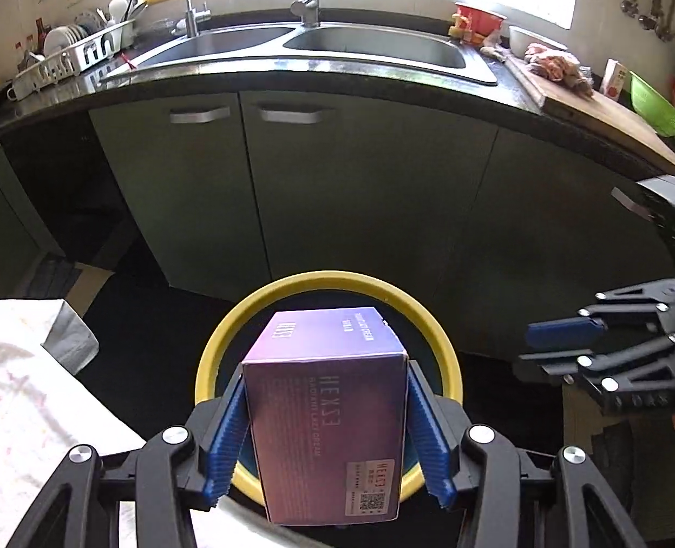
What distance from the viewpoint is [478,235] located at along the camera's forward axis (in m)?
0.57

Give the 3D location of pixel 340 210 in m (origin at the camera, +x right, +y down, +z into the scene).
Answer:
(0.005, -0.117, 0.610)

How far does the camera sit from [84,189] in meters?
0.72

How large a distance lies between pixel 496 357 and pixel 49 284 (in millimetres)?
1780

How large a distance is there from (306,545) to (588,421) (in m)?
1.11

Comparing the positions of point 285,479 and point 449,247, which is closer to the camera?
point 285,479

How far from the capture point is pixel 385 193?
557 millimetres

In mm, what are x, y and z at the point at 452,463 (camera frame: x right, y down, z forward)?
(27, 44, 65)

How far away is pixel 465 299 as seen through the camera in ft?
2.36

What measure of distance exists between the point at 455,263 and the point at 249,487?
0.56m

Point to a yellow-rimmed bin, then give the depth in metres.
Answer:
[218,345], 0.284 metres

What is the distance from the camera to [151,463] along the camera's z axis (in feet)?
0.18

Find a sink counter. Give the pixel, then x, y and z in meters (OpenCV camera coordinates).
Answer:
(299,80), at (-0.052, -0.282, 0.423)

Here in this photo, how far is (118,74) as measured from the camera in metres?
0.51

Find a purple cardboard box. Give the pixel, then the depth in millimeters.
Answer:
(326,421), 100 millimeters

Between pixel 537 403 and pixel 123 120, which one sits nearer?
pixel 123 120

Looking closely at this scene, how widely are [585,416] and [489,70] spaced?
42.44 inches

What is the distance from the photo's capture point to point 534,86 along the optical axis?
397 mm

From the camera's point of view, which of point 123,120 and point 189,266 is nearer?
point 123,120

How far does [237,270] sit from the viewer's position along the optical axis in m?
0.85
